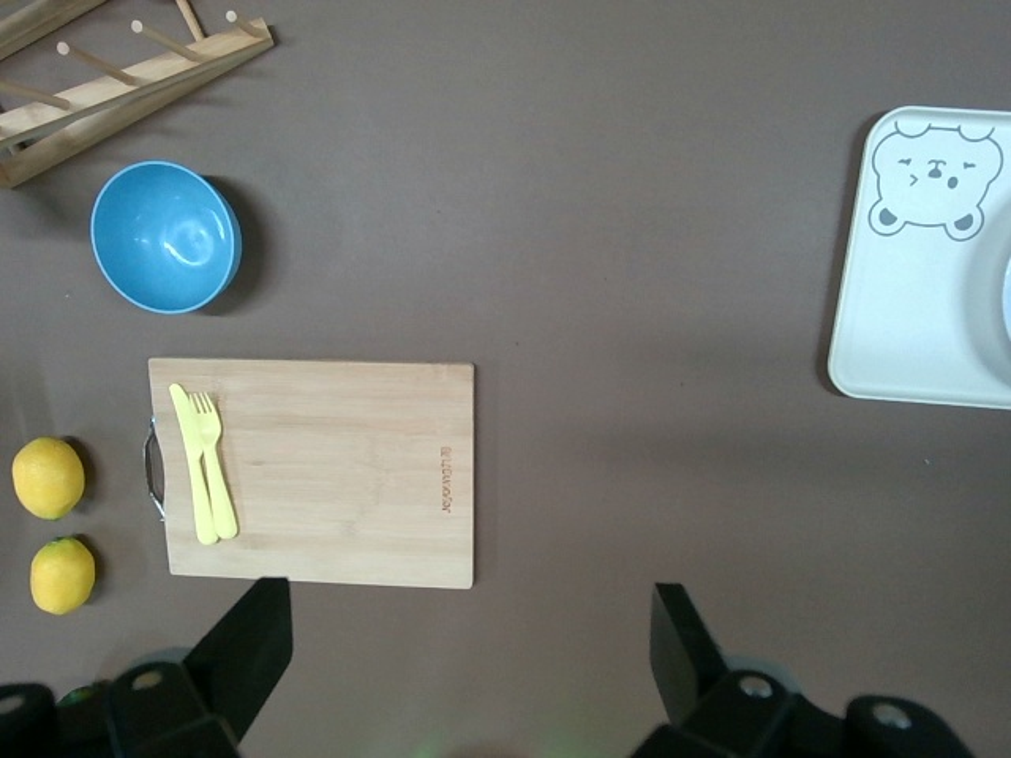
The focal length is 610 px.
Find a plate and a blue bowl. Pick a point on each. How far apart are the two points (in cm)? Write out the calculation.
Plate: pixel (918, 335), depth: about 58.0 cm
Blue bowl: pixel (166, 237), depth: about 58.0 cm
Difference in the image plane: about 72.4 cm
Depth difference = 58.0 - 58.0 = 0.0 cm
Distance = sqrt(difference in the image plane^2 + depth difference^2) = sqrt(72.4^2 + 0.0^2) = 72.4 cm
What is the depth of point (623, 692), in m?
0.667
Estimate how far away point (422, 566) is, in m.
0.639
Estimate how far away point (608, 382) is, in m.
0.606
